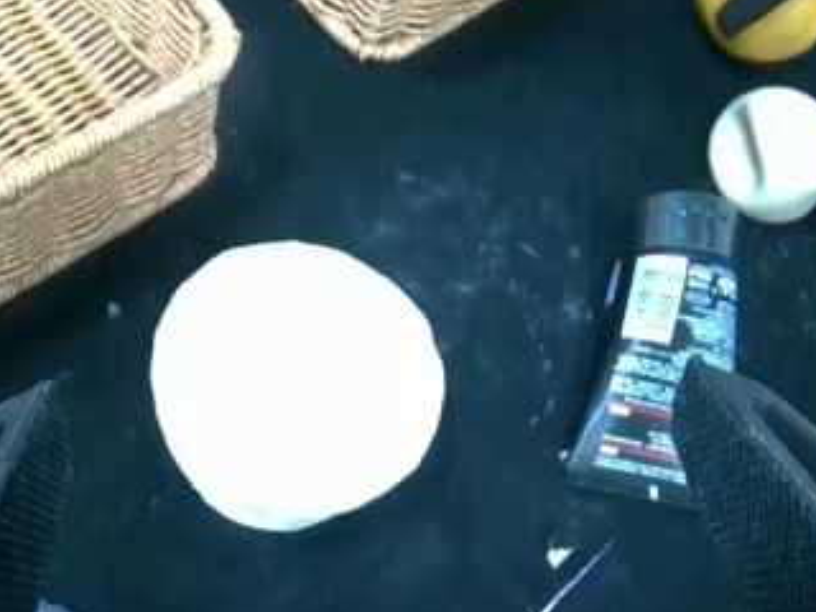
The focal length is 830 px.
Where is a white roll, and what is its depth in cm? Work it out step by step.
Position in the image: (299, 365)
Edge pixels: (160, 429), (430, 326)
Apparent size = √((430 − 160)² + (429 − 326)²) = 289 px
Actual size ≈ 10.5 cm
Distance from the camera = focal length × actual size ÷ apparent size = 830 × 10.5 ÷ 289 = 30.2 cm
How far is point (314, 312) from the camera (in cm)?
29.6
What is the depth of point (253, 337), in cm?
28.9
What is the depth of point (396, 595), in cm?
30.7
